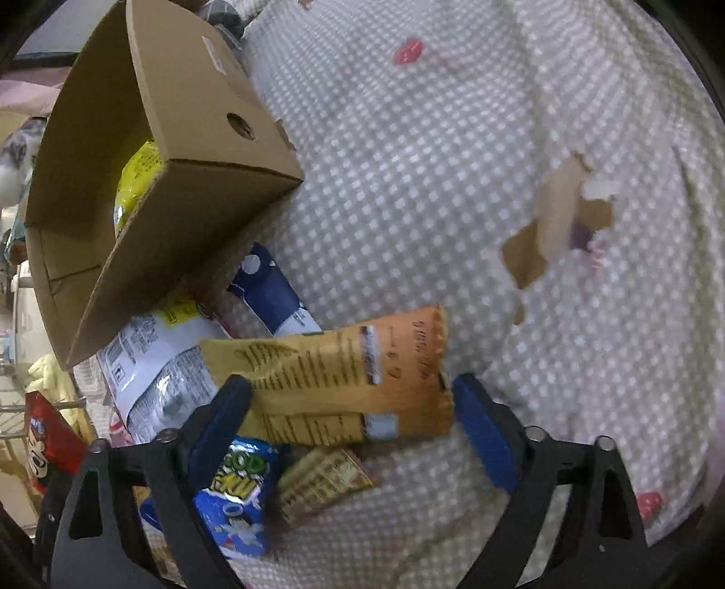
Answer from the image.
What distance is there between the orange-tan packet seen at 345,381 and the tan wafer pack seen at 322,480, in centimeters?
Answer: about 6.3 centimeters
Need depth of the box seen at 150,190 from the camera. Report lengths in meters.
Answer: about 0.062 meters
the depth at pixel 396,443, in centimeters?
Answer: about 10.8 centimeters
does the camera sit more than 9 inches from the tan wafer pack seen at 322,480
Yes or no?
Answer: no
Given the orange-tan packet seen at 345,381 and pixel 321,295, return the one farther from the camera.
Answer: pixel 321,295
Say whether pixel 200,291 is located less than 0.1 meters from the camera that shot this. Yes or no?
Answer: no
